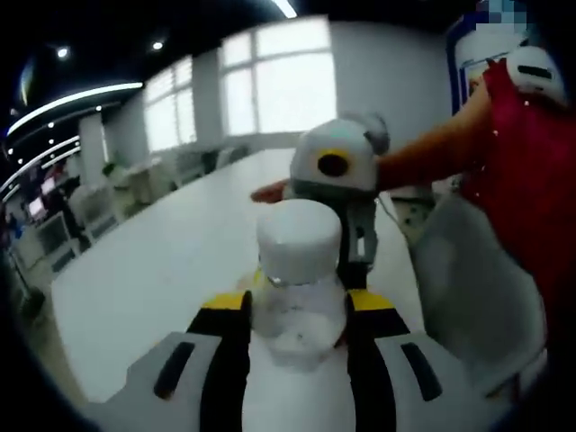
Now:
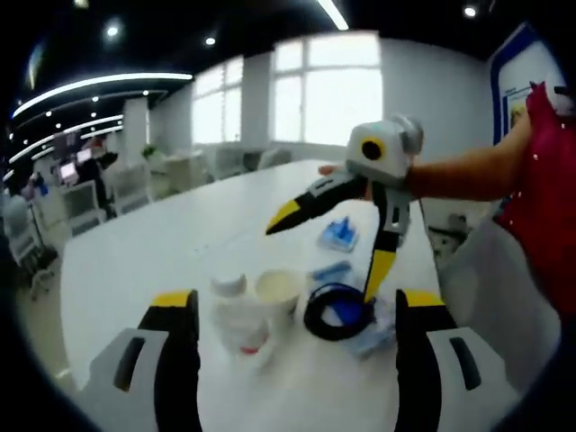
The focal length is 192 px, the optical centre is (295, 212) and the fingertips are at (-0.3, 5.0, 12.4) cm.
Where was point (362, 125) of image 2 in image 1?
[315, 132]
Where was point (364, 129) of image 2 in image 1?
[320, 139]
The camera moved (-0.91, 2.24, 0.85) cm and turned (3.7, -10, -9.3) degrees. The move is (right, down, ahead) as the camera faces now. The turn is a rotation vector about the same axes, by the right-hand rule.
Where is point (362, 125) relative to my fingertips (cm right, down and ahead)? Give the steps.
Match in image 1: (315, 132)
Lens distortion: too large to triangulate
Estimated depth ~ 17.5 cm
Right of the camera ~ 6.9 cm
Down from the camera ~ -8.9 cm
From the fingertips = (right, down, depth) - fingertips = (6.9, -8.9, 17.5) - (-0.3, 5.0, 12.4) = (7.2, -13.9, 5.1) cm
Would closing now pinch that exact spot? no
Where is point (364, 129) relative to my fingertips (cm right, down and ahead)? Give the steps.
Match in image 1: (320, 139)
Lens distortion: too large to triangulate
Estimated depth ~ 17.2 cm
Right of the camera ~ 7.0 cm
Down from the camera ~ -8.4 cm
From the fingertips = (right, down, depth) - fingertips = (7.0, -8.4, 17.2) - (-0.3, 5.0, 12.4) = (7.3, -13.4, 4.8) cm
Would closing now pinch that exact spot? no
